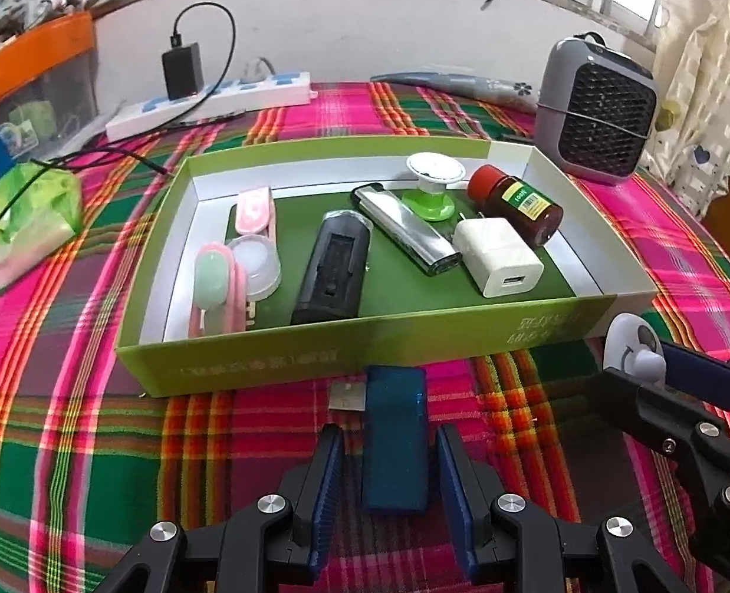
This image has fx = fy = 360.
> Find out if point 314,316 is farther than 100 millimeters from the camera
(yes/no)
yes
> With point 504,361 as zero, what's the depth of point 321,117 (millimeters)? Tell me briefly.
Around 193 millimeters deeper.
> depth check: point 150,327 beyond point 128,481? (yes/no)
yes
